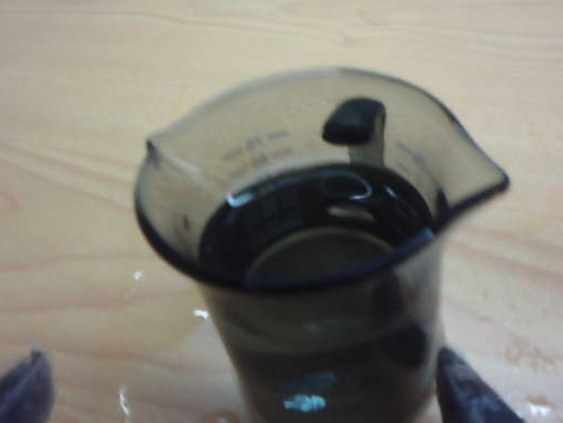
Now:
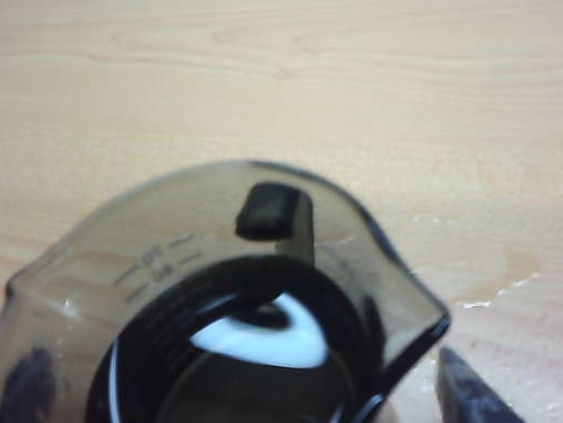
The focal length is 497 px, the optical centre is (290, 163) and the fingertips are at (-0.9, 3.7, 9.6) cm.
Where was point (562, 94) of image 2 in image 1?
out of view
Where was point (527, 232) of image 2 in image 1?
out of view
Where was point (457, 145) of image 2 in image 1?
[511, 108]
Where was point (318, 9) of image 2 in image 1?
out of view
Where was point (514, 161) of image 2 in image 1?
[562, 124]
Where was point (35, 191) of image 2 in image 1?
[123, 124]
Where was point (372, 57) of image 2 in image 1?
[434, 31]
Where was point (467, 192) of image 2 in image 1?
[516, 147]
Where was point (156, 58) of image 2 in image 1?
[230, 23]
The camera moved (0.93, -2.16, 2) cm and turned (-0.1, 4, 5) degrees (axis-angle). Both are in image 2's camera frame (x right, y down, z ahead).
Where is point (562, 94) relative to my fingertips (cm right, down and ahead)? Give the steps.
Match in image 1: out of view, so can't triangulate
Depth ≈ 18.9 cm
Right of the camera = (x - centre x) × depth / focal length = (562 - 290) × 18.9 / 497 = 10.3 cm
Down from the camera = (y - centre y) × depth / focal length = (94 - 163) × 18.9 / 497 = -2.6 cm
Offset = (right, down, depth) - fingertips = (10.3, -2.6, 18.9) - (-0.9, 3.7, 9.6) = (11.2, -6.3, 9.3) cm
Between the fingers? no
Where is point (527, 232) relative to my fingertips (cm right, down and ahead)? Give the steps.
Match in image 1: out of view, so can't triangulate
Depth ≈ 14.4 cm
Right of the camera = (x - centre x) × depth / focal length = (527 - 290) × 14.4 / 497 = 6.9 cm
Down from the camera = (y - centre y) × depth / focal length = (232 - 163) × 14.4 / 497 = 2.0 cm
Offset = (right, down, depth) - fingertips = (6.9, 2.0, 14.4) - (-0.9, 3.7, 9.6) = (7.8, -1.7, 4.8) cm
Between the fingers? no
